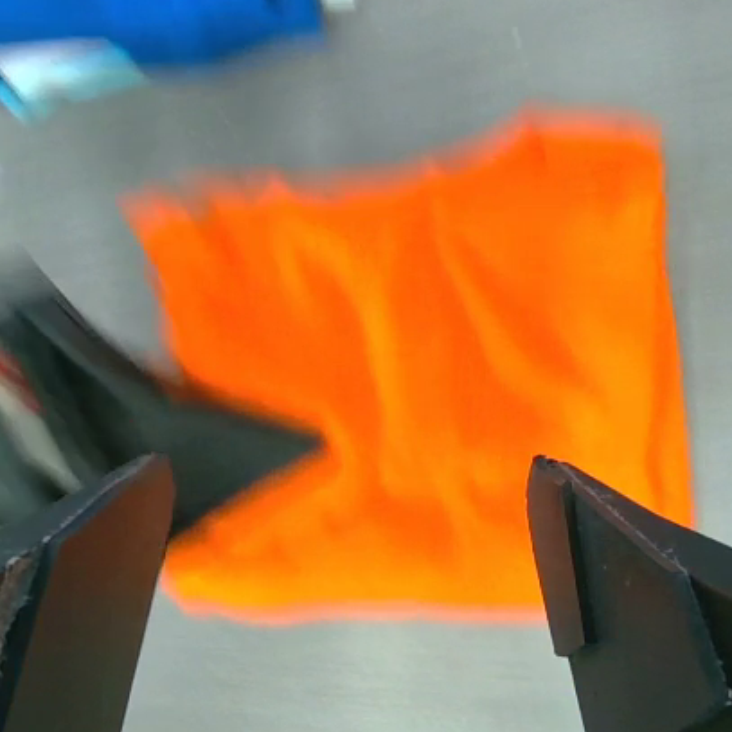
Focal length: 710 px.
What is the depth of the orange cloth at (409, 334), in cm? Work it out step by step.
Actual size ≈ 21.1 cm
Opposite edges: (393, 174), (439, 616)
Size in pixels = √((439 − 393)² + (616 − 174)²) = 444 px
Depth = focal length × actual size ÷ size in pixels = 710 × 21.1 ÷ 444 = 33.7 cm
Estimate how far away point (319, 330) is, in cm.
33.7
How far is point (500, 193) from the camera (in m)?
0.31
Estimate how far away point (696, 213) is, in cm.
28.0
